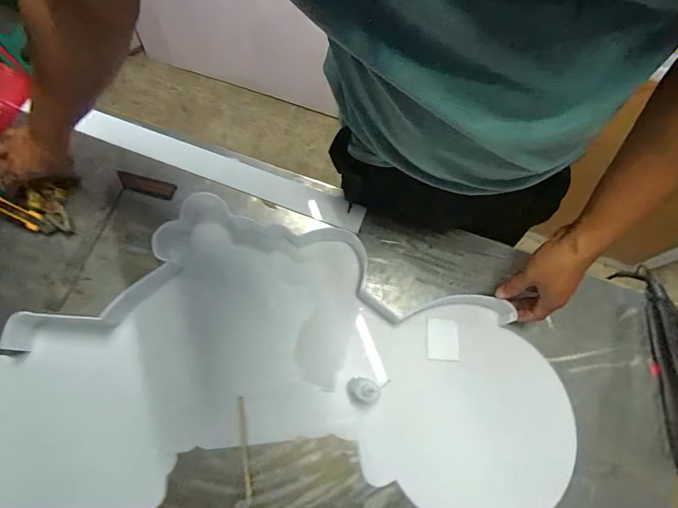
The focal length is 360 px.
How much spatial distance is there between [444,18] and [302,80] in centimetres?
159.5

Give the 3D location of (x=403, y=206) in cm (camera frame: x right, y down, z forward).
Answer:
(11.6, -8.5, 64.2)

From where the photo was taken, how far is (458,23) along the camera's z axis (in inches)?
9.46

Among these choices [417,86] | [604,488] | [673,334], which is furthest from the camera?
[673,334]

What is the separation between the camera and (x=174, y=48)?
1.424 metres

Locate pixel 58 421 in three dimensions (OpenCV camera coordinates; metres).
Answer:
(-0.538, 0.320, 0.681)

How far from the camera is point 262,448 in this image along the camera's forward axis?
49.8cm

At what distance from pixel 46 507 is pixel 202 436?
0.438 metres

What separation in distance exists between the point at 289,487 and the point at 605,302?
56.8 cm

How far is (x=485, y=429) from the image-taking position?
0.521 m

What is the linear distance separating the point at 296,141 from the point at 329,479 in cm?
142.3

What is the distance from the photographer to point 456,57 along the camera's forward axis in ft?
0.862

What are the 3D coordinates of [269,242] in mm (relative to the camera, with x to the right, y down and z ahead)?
(-122, -20, 625)

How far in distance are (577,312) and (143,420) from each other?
950 millimetres

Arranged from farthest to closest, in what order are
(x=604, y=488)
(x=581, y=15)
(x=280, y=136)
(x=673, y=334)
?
1. (x=280, y=136)
2. (x=673, y=334)
3. (x=604, y=488)
4. (x=581, y=15)

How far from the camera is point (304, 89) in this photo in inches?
65.98

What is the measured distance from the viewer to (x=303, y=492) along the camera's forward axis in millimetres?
489

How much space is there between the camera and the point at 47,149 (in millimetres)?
580

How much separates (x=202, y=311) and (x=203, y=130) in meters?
1.439

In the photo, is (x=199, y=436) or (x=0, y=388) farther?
(x=0, y=388)

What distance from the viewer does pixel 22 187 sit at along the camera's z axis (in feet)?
1.983

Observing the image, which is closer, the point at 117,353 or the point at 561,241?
the point at 561,241

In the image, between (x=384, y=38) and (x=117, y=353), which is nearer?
(x=384, y=38)
